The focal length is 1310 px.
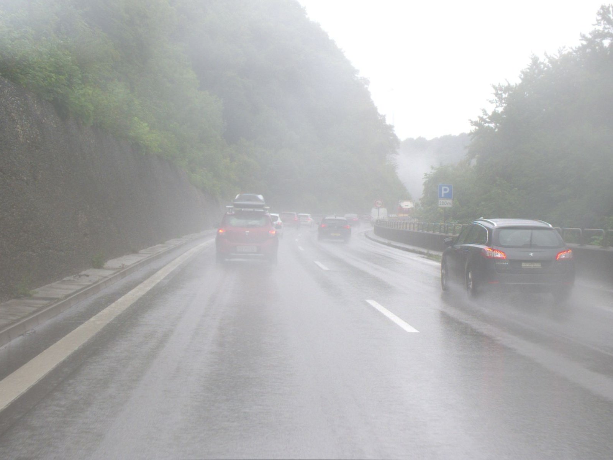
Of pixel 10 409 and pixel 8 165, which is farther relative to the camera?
pixel 8 165

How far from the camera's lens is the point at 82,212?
27.7 m

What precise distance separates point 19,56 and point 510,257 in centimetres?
1051

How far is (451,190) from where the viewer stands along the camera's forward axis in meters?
54.3

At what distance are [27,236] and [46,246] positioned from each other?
165 cm

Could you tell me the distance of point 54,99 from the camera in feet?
94.5

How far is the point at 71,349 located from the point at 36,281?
18.4ft

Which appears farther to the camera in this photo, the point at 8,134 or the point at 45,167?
the point at 45,167

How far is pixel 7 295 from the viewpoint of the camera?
17.7 metres

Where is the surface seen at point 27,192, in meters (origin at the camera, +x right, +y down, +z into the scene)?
(-4.63, -0.62, 21.69)

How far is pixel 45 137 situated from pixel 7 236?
697 centimetres

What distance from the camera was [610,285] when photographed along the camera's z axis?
69.5 feet

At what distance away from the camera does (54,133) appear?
27019 millimetres

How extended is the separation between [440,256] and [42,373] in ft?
126

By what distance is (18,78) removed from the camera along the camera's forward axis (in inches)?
999

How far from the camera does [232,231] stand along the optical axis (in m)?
34.8

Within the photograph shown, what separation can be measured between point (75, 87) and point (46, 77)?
181 cm

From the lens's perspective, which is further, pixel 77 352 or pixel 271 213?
pixel 271 213

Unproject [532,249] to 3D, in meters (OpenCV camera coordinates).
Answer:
(3.67, 0.32, 21.41)

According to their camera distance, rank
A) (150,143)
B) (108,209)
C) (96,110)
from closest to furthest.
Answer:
(108,209) < (96,110) < (150,143)

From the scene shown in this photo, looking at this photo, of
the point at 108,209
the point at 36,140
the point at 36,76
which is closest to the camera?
the point at 36,140

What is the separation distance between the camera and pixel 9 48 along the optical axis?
1029 inches

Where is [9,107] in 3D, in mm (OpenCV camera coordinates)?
(-5062, -2061, 22246)
